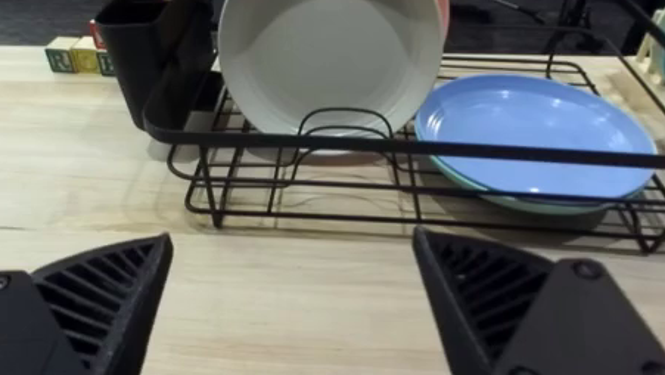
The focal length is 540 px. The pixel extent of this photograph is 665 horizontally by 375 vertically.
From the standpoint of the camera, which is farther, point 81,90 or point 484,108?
point 81,90

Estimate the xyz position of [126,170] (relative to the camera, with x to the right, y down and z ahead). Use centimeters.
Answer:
(-17.9, -1.5, 45.5)

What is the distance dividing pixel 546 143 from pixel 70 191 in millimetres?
397

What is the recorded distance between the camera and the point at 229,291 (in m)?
0.360

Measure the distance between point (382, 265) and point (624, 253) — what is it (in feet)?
0.576

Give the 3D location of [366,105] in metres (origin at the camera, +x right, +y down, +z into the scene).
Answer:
(0.028, -0.069, 0.456)

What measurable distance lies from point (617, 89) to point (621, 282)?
293 mm

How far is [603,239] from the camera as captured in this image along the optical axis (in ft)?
1.365

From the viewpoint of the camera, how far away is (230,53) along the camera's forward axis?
0.433 metres

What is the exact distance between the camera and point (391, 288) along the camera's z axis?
0.370 metres

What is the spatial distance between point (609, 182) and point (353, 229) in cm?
19.3

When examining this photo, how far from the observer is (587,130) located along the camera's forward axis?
471 mm

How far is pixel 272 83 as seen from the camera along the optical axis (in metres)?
0.450

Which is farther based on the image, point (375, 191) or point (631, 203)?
point (375, 191)

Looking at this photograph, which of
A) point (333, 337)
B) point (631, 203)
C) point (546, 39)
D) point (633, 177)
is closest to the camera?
point (333, 337)

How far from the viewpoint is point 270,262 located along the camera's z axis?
1.254 ft

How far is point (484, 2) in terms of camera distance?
3138mm

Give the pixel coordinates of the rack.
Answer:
[398,151]
